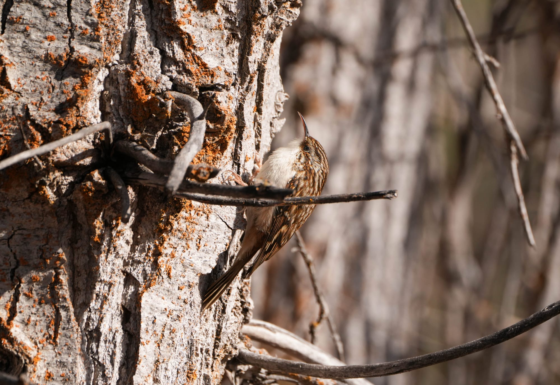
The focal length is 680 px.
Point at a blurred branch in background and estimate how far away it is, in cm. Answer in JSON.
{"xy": [319, 300], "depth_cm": 34.7}
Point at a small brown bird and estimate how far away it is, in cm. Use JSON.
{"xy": [281, 218], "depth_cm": 41.2}
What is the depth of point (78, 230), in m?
0.26
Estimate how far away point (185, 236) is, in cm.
27.3
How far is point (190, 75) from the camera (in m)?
0.27
